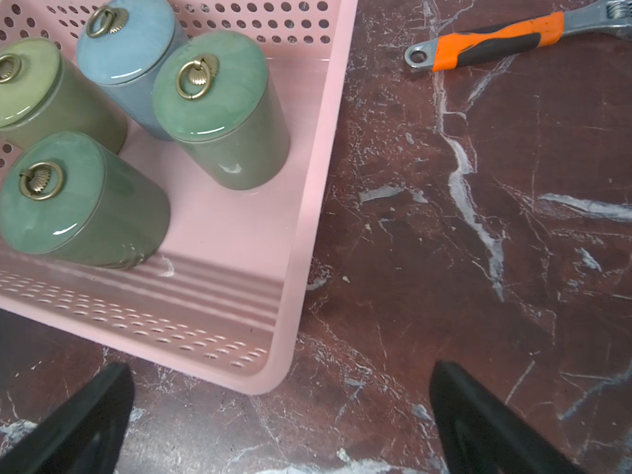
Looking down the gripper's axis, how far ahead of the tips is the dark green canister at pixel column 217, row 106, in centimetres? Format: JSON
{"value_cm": 13.0}
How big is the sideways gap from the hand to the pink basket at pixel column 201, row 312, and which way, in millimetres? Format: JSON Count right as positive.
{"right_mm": -62}
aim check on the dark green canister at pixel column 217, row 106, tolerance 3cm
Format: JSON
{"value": false}
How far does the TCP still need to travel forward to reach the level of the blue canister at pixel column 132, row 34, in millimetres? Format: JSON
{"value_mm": 184}
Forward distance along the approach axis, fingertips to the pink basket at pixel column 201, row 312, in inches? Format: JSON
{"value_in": 4.7}
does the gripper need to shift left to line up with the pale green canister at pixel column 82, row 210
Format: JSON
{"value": true}
